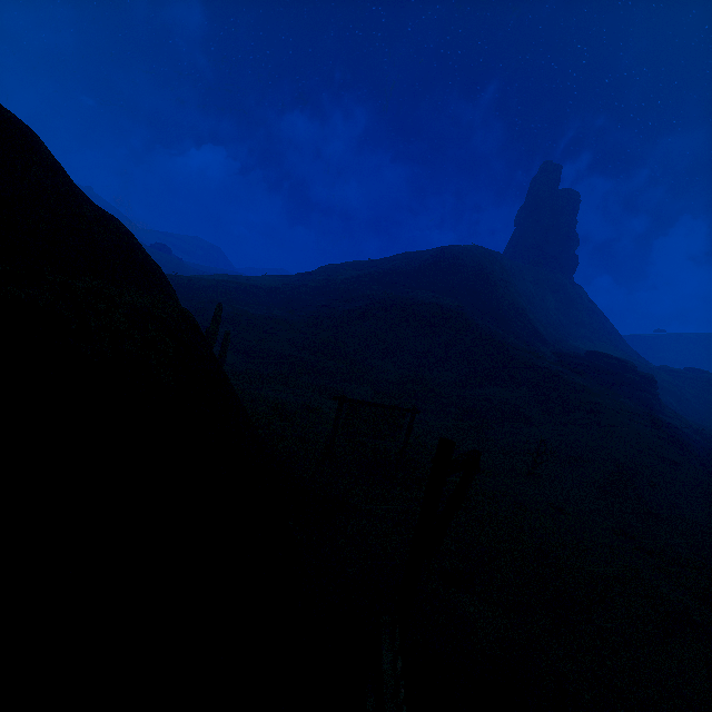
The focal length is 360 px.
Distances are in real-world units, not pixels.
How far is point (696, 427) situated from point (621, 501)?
3278cm

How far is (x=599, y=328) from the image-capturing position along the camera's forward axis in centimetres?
7675

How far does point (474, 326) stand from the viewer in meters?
36.6

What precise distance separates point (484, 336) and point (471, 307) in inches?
385

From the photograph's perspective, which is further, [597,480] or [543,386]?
[543,386]

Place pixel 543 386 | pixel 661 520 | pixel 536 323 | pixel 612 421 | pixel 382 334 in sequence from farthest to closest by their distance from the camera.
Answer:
1. pixel 536 323
2. pixel 382 334
3. pixel 543 386
4. pixel 612 421
5. pixel 661 520

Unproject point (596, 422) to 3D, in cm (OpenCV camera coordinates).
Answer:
(1701, 467, 2514)

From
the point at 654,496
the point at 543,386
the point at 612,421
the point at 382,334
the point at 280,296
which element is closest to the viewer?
the point at 654,496

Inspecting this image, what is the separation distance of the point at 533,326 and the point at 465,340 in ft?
61.9

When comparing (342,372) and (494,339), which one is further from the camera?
(494,339)

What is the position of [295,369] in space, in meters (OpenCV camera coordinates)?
(-4.84, 1.11, 28.39)

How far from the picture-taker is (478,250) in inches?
2250

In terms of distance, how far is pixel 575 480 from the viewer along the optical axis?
57.5 ft

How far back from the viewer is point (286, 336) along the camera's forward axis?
112 feet

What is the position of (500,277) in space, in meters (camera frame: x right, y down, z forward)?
(21.45, -11.68, 53.00)

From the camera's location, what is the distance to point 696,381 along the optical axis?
63625mm

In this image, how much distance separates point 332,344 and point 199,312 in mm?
15243

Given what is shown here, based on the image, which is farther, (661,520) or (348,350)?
(348,350)

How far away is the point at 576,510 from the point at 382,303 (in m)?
28.3

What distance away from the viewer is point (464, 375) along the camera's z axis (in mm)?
31406

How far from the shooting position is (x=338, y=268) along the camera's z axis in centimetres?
5894

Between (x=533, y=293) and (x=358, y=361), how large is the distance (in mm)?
48625

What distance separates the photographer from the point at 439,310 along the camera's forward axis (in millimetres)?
37656
